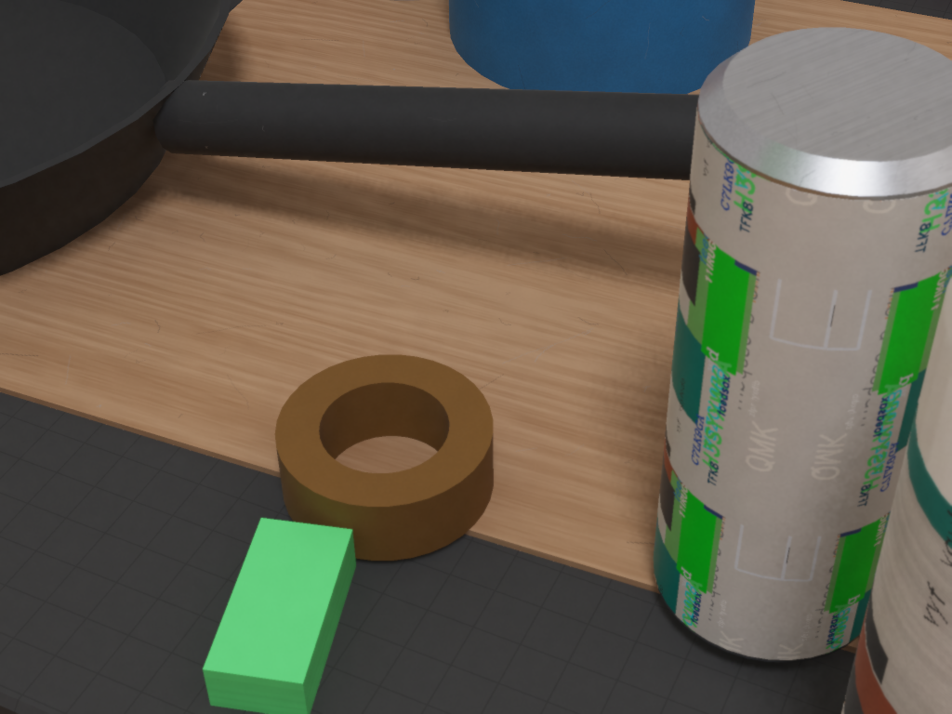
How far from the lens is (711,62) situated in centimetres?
51.7

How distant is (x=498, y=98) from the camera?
15.71 inches

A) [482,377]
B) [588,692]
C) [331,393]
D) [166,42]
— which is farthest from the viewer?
[166,42]

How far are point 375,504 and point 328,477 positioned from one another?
1.4 cm

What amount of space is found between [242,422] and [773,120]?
0.188m

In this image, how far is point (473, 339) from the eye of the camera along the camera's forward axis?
1.390 feet

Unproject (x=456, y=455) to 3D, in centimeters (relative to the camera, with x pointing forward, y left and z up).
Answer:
(36.3, 0.5, -2.4)

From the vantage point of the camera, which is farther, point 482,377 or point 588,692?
point 482,377

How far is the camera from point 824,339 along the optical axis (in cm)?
27.2

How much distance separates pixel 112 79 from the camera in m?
0.523

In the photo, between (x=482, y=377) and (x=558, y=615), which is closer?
(x=558, y=615)

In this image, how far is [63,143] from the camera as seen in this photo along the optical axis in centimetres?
49.3

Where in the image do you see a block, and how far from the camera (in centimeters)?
(281,618), 33.6 centimeters

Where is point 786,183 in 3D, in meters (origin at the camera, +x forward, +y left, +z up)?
(0.254, -0.052, 0.029)

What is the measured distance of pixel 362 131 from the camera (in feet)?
1.356

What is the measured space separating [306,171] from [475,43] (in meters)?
0.083

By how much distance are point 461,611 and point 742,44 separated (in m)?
0.263

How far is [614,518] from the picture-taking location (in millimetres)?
372
